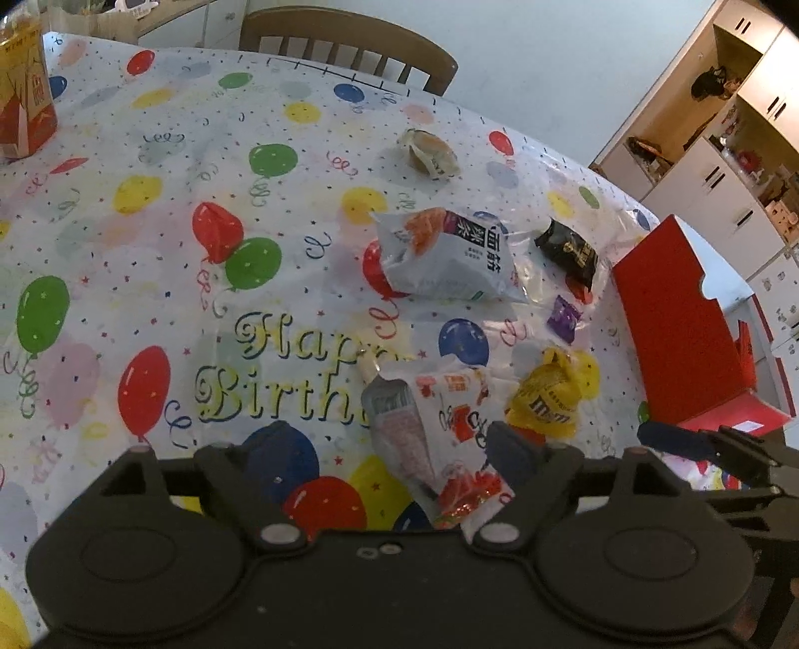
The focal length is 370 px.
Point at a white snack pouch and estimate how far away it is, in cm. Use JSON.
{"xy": [434, 253], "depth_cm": 23.0}
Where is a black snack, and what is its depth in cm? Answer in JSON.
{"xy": [562, 244], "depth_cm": 32.0}
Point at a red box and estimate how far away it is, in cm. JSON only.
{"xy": [697, 382], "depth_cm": 24.3}
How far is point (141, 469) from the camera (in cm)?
7.7
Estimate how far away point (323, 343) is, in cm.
21.5
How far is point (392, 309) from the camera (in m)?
0.243
